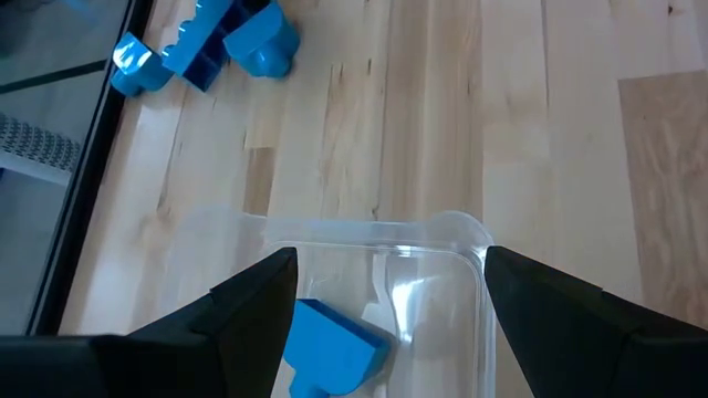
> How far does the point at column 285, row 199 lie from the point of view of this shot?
Around 12.0 in
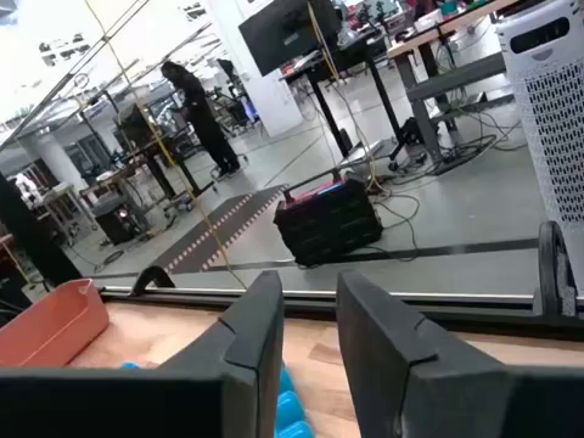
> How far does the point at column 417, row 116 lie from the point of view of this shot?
Around 110.8 in
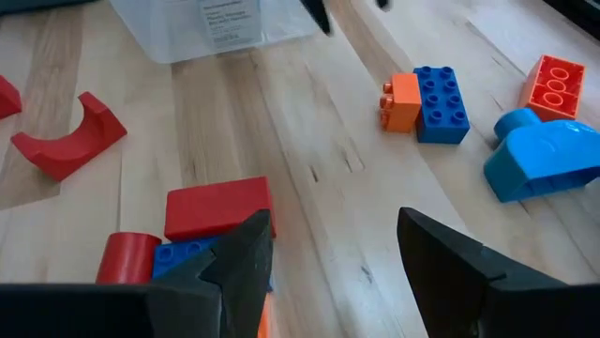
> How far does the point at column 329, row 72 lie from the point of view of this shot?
Around 11.0 in
